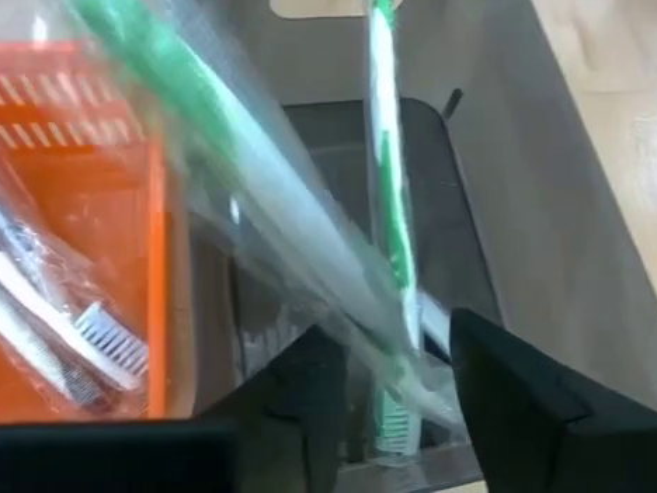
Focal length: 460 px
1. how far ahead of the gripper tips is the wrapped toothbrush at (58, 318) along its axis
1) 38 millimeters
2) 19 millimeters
1) 38 millimeters
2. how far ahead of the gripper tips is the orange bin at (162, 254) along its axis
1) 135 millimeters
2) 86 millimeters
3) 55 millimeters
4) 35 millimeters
4) 35 millimeters
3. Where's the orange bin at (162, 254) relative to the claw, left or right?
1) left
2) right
1) left
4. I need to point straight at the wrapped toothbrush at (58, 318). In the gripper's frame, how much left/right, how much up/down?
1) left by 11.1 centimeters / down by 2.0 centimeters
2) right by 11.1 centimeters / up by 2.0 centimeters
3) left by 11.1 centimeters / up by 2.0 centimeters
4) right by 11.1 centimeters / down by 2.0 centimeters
1) left by 11.1 centimeters / down by 2.0 centimeters
